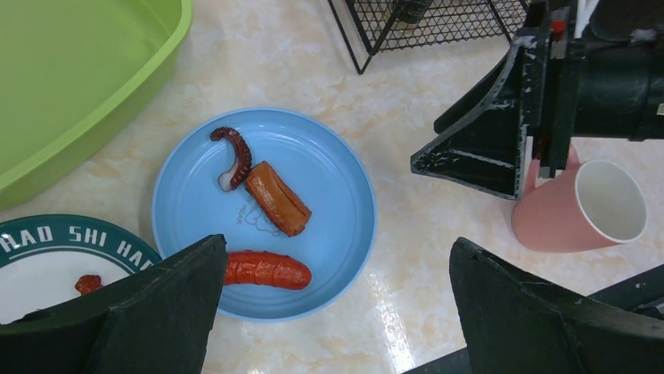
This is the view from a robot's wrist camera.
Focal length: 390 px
<question>Swinging the camera left or right: which one points it more away from the green tub located at [64, 49]?</question>
<answer>right</answer>
<question>If you average the pixel positions of the red sausage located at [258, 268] and the pink mug, is the result to the right or left of the pink mug?</question>
<answer>left</answer>
<question>Placing a thin print of this photo face up on a lightbox and looking down, which side would the pink mug appear on: left or right?</question>
<answer>right</answer>
<question>Is the strip of image to the left of the blue plate located at [198, 211] wider than the strip to its right?</question>
<answer>no</answer>
<question>If the red sausage switched sides relative to the gripper, would it end up on the camera's right?</question>
<answer>yes</answer>
